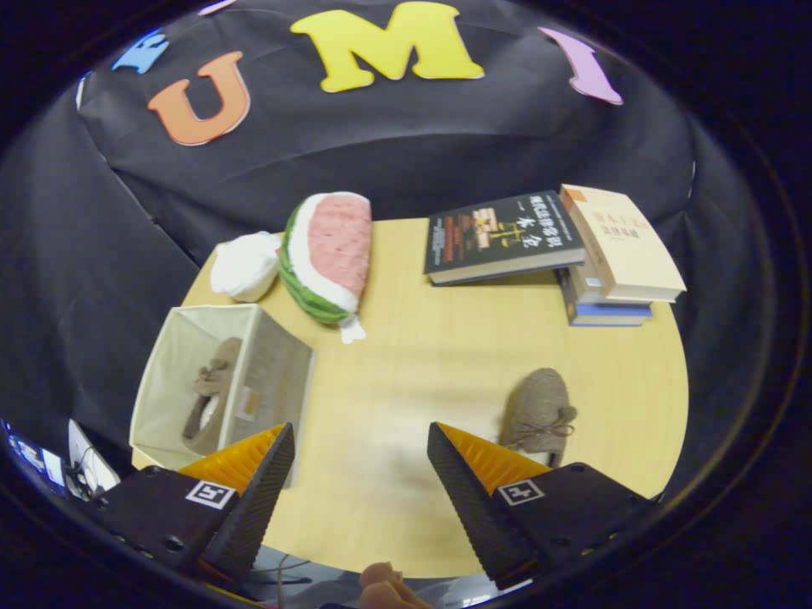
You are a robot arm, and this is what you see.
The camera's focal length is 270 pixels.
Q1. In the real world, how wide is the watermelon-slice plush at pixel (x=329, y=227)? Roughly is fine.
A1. 14 cm

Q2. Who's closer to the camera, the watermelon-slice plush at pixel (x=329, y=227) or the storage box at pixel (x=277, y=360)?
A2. The storage box

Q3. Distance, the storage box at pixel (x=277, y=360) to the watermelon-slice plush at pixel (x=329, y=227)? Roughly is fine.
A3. 26 cm

